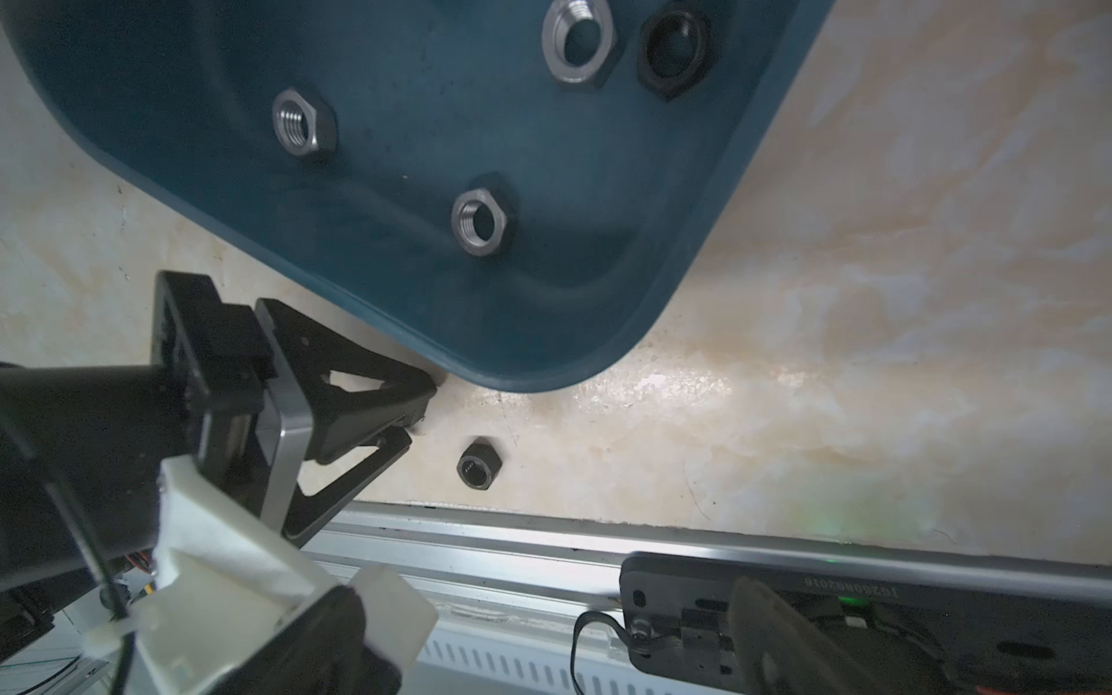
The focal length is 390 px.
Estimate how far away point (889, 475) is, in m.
0.155
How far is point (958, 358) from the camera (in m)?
0.134
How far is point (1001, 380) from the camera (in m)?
0.133
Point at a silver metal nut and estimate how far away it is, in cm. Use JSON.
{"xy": [584, 78], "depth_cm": 13.1}
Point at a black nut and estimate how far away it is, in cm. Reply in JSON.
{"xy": [669, 70], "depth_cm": 12.7}
